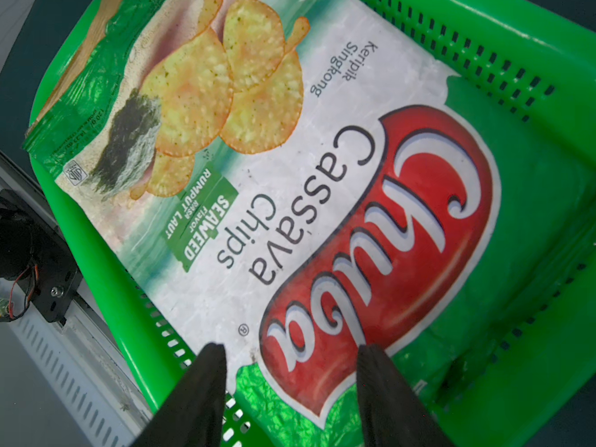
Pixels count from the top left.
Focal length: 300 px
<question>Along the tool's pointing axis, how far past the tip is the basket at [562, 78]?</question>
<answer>8.4 centimeters</answer>
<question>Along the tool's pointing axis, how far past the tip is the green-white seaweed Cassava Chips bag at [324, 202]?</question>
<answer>6.4 centimeters</answer>
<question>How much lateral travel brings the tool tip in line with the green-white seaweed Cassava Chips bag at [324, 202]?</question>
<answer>Right 1.8 centimeters</answer>
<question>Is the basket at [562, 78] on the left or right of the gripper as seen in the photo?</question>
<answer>Right</answer>
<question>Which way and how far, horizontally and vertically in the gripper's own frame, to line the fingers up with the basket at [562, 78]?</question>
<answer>Right 12.6 centimeters / up 6.9 centimeters</answer>
